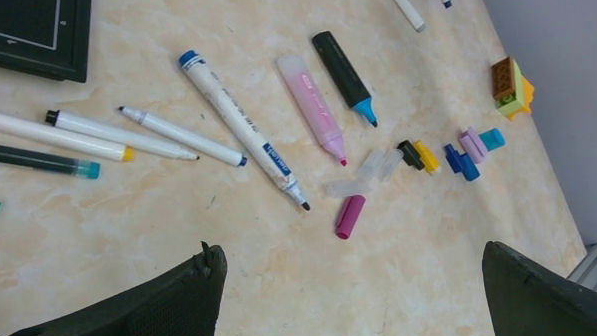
The lilac cap seen at x=348, y=216 — how far ahead of the fingertips along the approach axis? Answer in a sentence. Answer: The forward offset of the lilac cap seen at x=348, y=216 from the gripper's fingertips along the tool axis is 136 mm.
teleop check: sideways distance from claw to the lilac cap seen at x=348, y=216? Answer in a sentence. Answer: Compared with the fingertips, the lilac cap seen at x=348, y=216 sits off to the side by 7 mm to the left.
